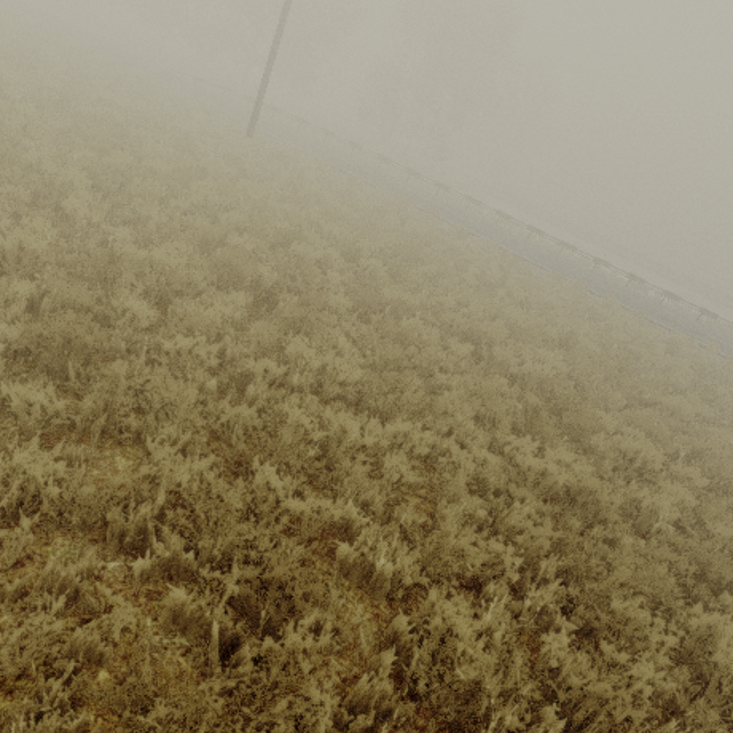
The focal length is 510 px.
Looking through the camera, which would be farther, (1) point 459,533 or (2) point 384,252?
(2) point 384,252

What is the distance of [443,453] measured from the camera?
6326 mm

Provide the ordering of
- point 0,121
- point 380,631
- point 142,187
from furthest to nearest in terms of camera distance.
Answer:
point 0,121 > point 142,187 > point 380,631

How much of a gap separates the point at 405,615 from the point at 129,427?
3003 mm

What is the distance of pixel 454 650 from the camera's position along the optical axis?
380 cm

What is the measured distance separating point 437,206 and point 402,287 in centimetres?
1601

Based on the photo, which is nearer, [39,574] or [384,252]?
[39,574]

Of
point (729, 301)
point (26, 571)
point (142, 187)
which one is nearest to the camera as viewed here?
point (26, 571)

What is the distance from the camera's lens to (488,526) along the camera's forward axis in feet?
19.0

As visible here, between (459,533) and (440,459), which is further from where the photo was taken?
(440,459)

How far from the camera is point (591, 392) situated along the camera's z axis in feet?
30.4

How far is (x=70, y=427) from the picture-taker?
460cm

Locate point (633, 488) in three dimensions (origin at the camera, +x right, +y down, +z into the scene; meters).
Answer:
(3.84, 1.72, 7.48)

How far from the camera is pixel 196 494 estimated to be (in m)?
3.94

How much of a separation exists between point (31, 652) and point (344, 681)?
1.97m

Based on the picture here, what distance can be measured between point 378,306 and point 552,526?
4966 millimetres

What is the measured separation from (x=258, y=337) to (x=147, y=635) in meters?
3.72

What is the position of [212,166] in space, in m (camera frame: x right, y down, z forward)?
(-4.16, -5.44, 13.42)

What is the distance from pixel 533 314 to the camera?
13439 mm

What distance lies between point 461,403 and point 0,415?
17.7 ft

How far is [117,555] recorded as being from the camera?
12.5ft

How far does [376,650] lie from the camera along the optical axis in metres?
4.01
